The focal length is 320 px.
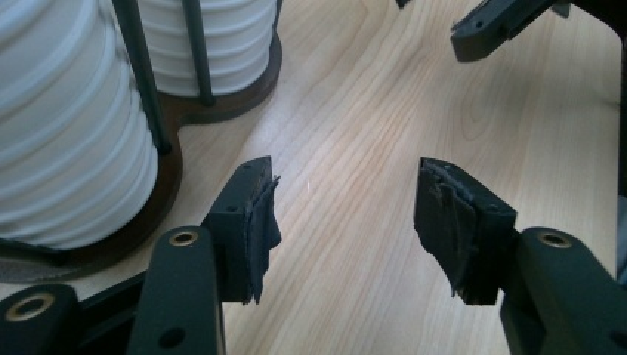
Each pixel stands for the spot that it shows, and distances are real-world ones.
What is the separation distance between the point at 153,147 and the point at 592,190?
0.306 meters

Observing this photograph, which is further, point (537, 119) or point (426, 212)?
point (537, 119)

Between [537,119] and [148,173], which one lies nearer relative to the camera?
[148,173]

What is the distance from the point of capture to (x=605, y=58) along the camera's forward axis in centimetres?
33.6

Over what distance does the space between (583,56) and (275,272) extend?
38.0cm

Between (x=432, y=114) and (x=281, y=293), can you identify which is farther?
(x=432, y=114)

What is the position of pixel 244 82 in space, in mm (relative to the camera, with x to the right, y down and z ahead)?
(-39, -55, 186)

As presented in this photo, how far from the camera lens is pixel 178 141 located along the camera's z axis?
0.173 meters

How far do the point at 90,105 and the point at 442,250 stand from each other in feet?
0.357

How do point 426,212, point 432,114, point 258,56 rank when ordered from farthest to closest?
point 432,114 → point 258,56 → point 426,212

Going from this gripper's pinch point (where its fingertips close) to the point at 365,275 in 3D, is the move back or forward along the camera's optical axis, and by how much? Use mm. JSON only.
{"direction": "forward", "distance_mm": 61}

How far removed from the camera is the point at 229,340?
144 mm

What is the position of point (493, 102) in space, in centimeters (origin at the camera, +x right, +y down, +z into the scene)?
(14.9, -6.1, 26.1)

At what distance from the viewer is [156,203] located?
0.153m

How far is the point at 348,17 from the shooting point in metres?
0.265

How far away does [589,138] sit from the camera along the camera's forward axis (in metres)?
0.271

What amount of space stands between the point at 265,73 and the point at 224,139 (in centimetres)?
5.1

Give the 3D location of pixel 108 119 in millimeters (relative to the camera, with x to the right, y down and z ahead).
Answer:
(-65, -19, 102)

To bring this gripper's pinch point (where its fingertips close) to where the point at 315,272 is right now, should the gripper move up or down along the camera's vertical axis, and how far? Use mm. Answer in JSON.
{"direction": "down", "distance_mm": 44}

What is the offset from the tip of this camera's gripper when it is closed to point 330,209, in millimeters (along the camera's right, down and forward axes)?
(0, 12, 73)

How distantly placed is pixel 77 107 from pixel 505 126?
0.273m

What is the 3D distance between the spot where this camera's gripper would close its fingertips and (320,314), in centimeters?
7.8

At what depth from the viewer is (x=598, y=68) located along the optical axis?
32.3 centimetres

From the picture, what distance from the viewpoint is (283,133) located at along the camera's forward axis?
0.200 m

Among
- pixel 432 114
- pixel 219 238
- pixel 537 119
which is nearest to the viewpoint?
pixel 219 238

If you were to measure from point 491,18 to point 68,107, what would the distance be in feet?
0.531

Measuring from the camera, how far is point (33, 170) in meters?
0.086
